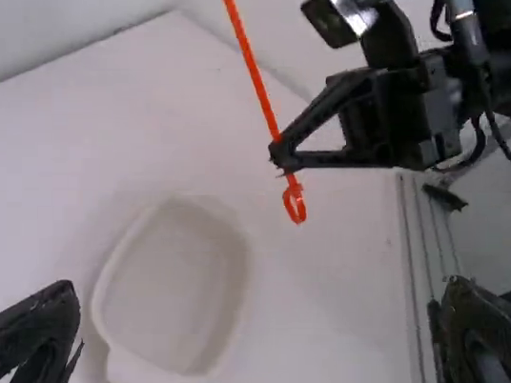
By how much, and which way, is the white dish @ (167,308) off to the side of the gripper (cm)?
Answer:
left: 9.6 cm
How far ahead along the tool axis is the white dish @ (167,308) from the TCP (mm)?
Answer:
209 mm
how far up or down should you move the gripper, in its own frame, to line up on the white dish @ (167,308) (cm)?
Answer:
down: 23.1 cm
